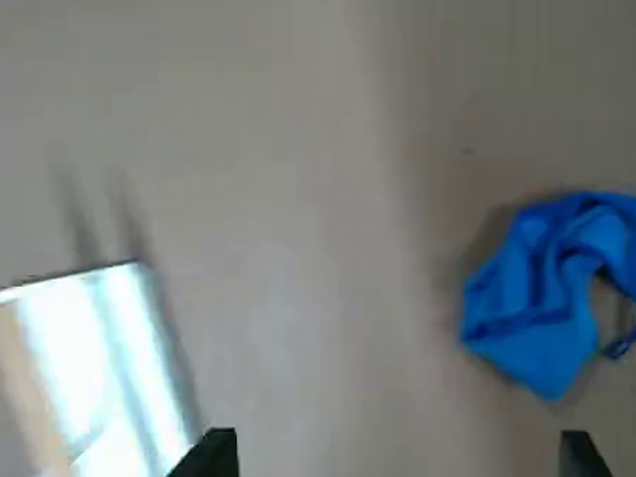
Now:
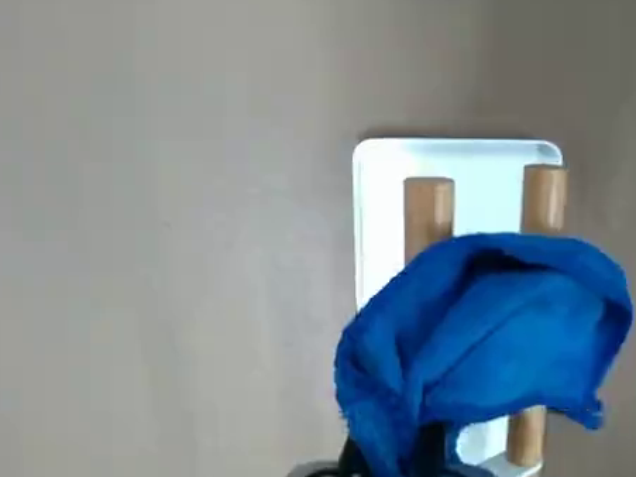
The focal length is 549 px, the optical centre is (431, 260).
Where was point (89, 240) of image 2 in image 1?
out of view
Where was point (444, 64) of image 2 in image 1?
[43, 226]
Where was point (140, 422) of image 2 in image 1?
out of view
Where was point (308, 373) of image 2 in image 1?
[15, 472]
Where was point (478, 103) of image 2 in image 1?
[76, 247]
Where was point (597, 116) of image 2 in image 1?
[162, 237]
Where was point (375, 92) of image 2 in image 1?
[1, 255]
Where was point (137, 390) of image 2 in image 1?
out of view
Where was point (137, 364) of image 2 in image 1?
out of view
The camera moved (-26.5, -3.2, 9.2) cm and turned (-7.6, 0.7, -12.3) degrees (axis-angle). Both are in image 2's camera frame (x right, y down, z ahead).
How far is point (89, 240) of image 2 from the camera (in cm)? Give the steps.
Same point in image 1: out of view, so can't triangulate
Depth ≈ 29.9 cm
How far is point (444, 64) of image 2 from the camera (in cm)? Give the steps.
Same point in image 1: (43, 226)
Lens distortion: small
With the camera's turn undone = (43, 226) rotated by (7.6, -0.7, 12.3) degrees = (47, 65)
Shift in x = 47 - 444 = -397 px
Pixels from centre = 47 - 431 = -384 px
Depth = (focal length × move right - pixels from centre × move ahead) / shift = (549 × (-26.5) - (-384) × 9.2) / (-397) = (-14548.5 - (-3532.8)) / (-397) = -11015.7 / (-397) = 27.7 cm
